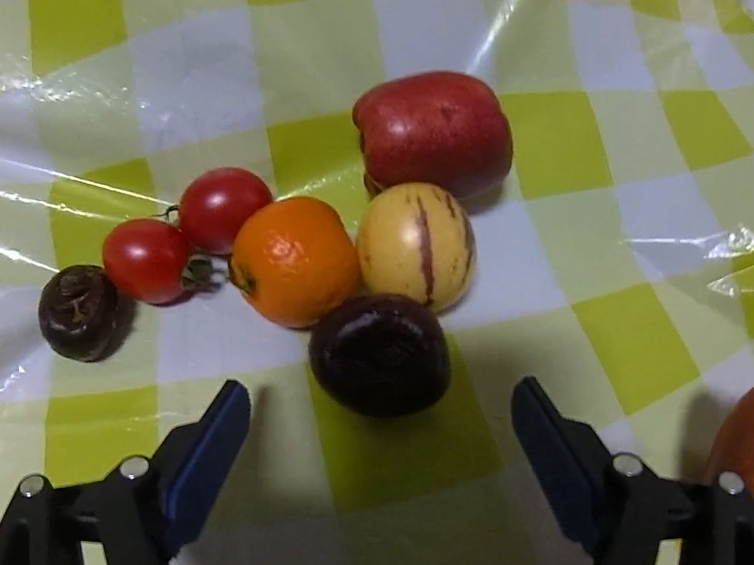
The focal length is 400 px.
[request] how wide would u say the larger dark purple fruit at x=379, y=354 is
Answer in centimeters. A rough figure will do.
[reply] 4 centimeters
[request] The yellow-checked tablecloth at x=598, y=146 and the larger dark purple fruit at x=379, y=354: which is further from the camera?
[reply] the yellow-checked tablecloth
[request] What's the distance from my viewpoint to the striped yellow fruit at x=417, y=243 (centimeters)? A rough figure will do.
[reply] 12 centimeters
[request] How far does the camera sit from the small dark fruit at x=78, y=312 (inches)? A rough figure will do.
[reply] 5 inches
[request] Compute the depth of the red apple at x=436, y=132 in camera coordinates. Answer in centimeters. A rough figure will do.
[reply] 13 centimeters
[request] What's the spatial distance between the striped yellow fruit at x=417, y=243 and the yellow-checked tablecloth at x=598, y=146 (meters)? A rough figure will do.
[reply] 0.13 meters
